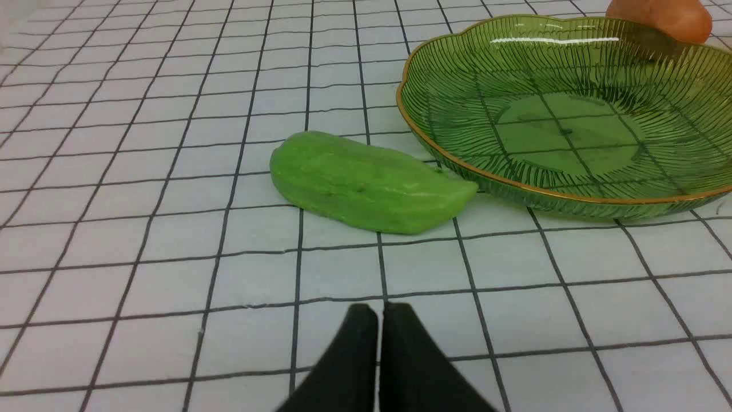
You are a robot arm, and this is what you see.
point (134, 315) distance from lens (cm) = 27.4
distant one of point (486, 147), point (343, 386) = point (486, 147)
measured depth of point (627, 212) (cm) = 28.2
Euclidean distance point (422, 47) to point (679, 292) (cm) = 23.9
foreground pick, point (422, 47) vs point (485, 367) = point (485, 367)
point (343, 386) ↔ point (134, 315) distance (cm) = 22.9
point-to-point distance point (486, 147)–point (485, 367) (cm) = 17.4
